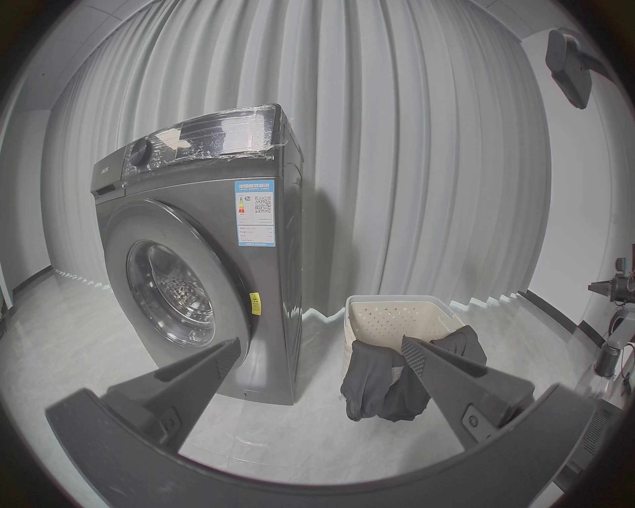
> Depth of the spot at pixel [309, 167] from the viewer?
74.3cm
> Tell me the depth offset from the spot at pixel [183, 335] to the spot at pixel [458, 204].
41.7cm
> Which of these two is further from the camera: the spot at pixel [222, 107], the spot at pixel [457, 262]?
the spot at pixel [457, 262]
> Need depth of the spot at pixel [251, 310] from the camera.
32.9cm
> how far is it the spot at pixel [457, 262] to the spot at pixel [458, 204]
35.1cm
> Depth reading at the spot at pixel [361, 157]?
76.7cm
